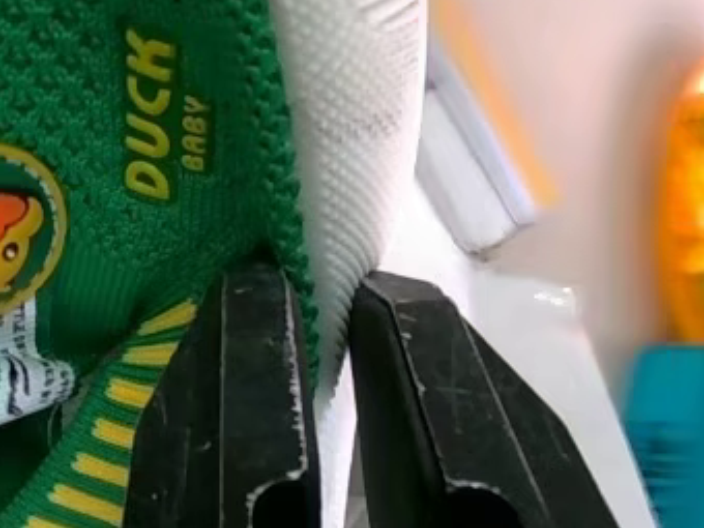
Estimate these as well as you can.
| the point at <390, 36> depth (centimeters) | 8 |
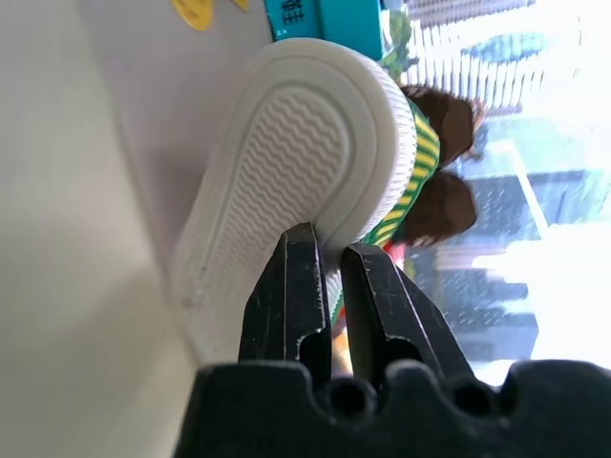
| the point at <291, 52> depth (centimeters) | 9 |
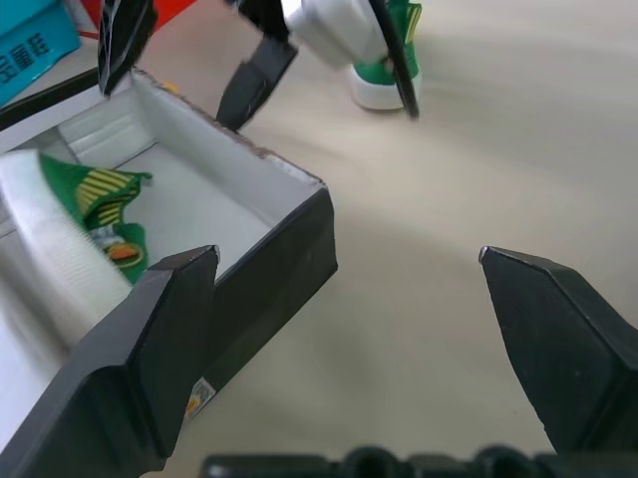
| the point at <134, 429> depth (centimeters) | 6 |
